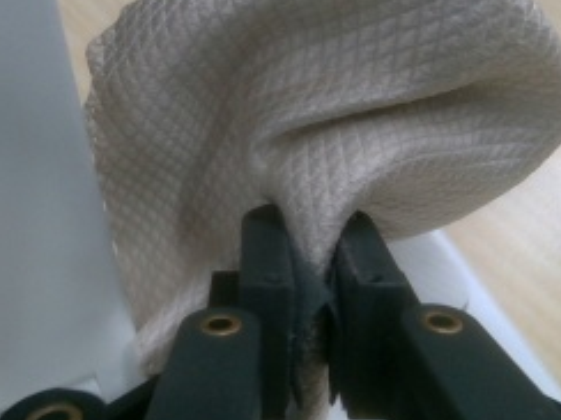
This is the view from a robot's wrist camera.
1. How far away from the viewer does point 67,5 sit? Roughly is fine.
0.24 m.
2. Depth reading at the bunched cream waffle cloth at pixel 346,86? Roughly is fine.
0.09 m.
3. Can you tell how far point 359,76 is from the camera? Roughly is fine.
0.09 m.
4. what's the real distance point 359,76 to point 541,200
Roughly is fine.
0.16 m.
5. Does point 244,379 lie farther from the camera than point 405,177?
Nope.
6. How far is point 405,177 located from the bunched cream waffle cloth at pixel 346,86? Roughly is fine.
0.02 m.
